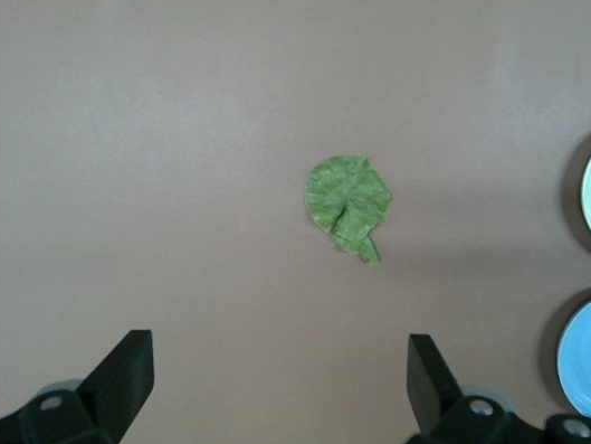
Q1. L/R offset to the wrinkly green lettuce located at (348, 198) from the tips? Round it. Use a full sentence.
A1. The arm's lateral step to align the jaws with the wrinkly green lettuce located at (348, 198) is 6 centimeters to the right.

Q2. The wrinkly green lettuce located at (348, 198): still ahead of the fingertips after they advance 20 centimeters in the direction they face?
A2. yes

